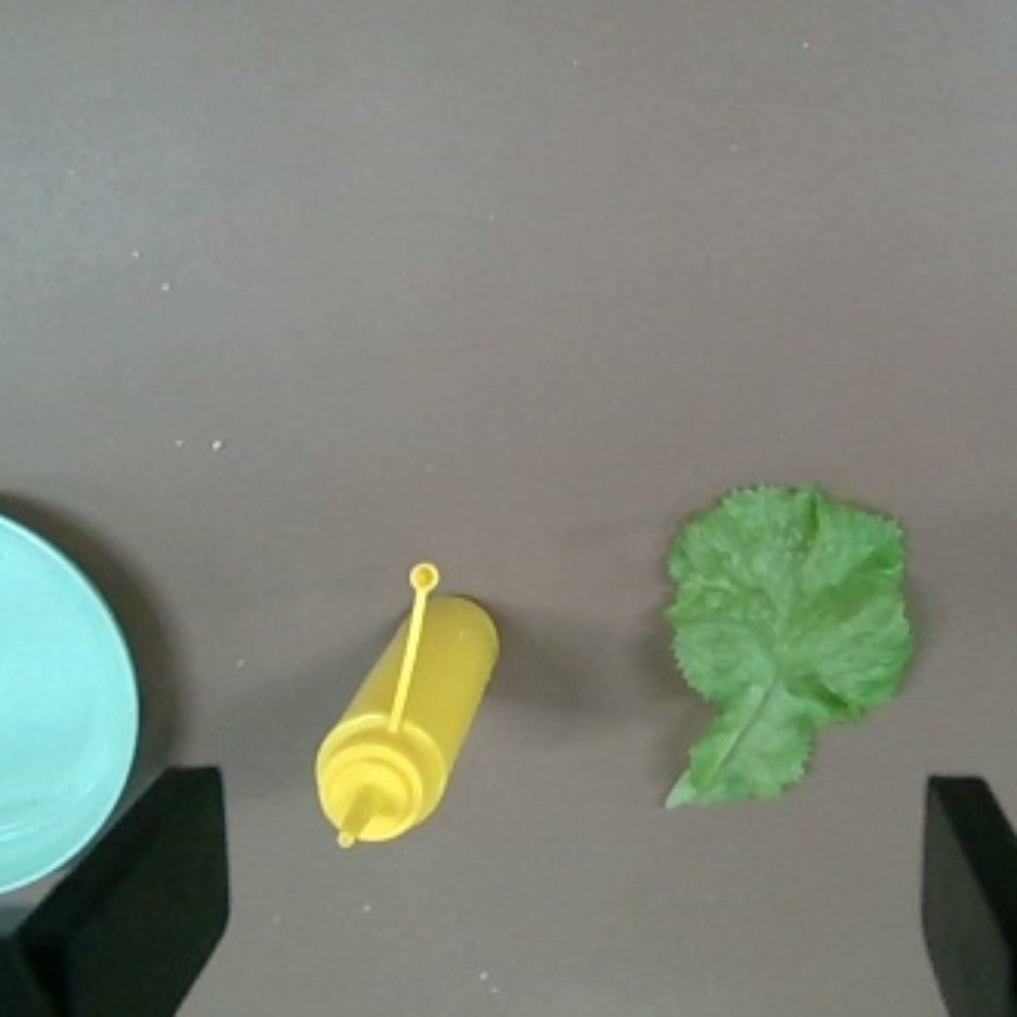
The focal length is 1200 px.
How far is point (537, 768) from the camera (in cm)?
57.9
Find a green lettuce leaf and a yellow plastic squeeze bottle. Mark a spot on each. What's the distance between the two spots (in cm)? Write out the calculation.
Green lettuce leaf: pixel (790, 624), depth ≈ 55.6 cm
Yellow plastic squeeze bottle: pixel (386, 762), depth ≈ 42.1 cm
Difference across the image ≈ 15.8 cm
Depth difference = 55.6 − 42.1 = 13.5 cm
Distance = √(difference across the image² + depth difference²) = √(15.8² + 13.5²) = 20.8 cm
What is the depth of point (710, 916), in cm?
58.8
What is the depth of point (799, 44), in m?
0.53
